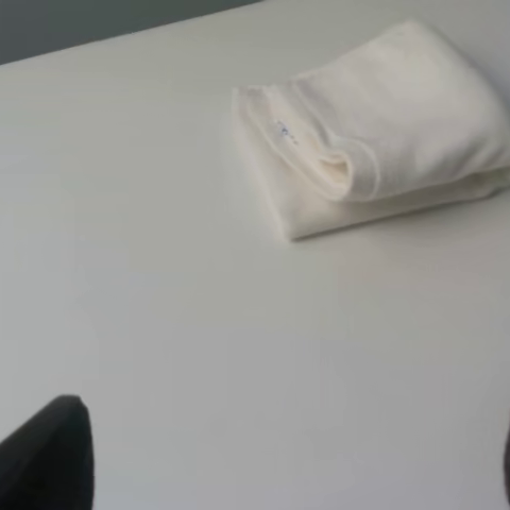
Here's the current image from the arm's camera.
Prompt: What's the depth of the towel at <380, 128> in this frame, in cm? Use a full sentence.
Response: Looking through the camera, the towel at <380, 128> is about 50 cm away.

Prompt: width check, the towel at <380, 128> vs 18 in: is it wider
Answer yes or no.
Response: No.

